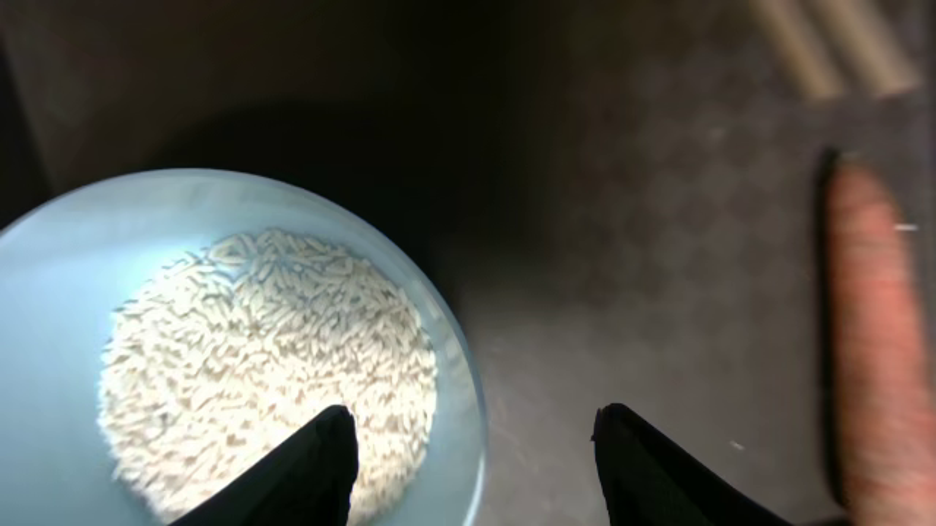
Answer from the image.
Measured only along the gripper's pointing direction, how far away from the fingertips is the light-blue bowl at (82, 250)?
about 3.2cm
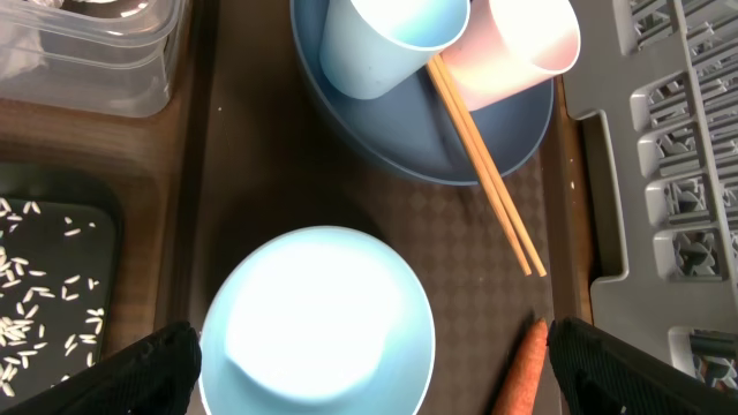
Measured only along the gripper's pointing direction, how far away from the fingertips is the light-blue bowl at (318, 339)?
about 9.5cm
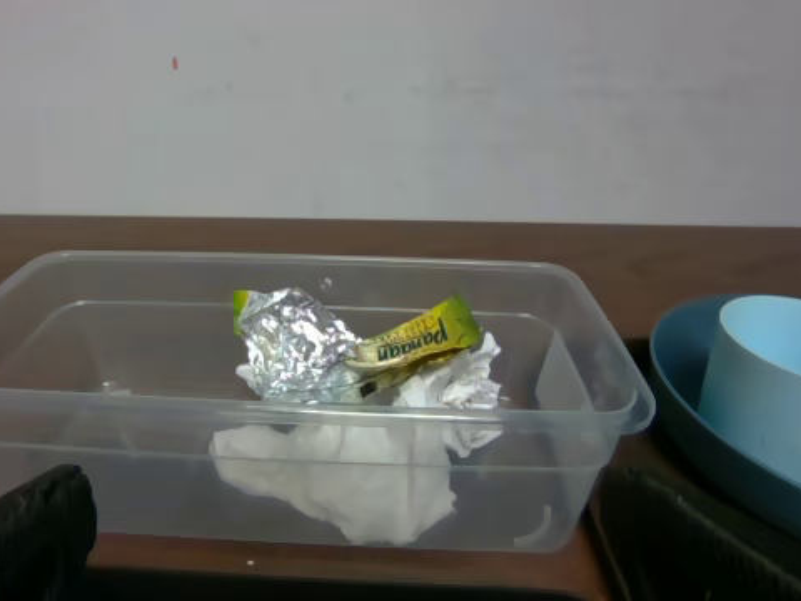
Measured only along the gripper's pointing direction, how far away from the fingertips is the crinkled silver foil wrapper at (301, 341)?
about 20.3cm
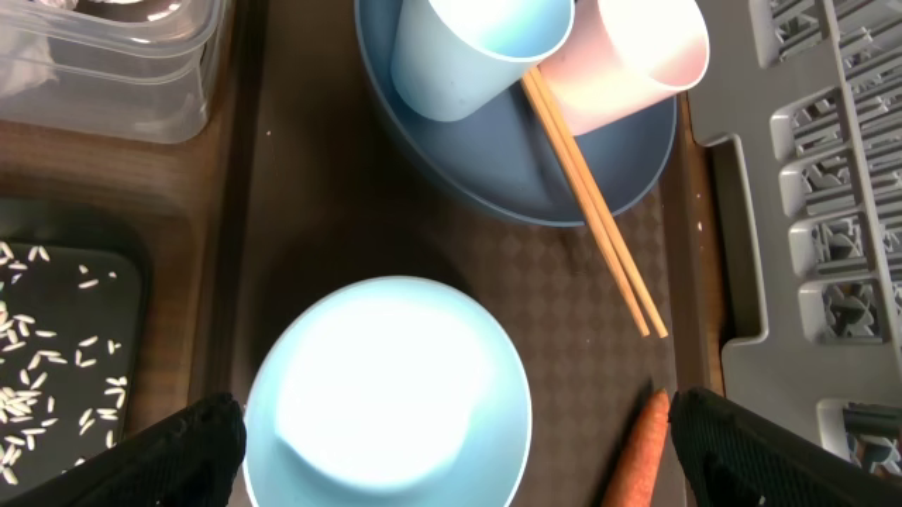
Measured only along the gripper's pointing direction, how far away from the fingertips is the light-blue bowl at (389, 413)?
about 9.6cm
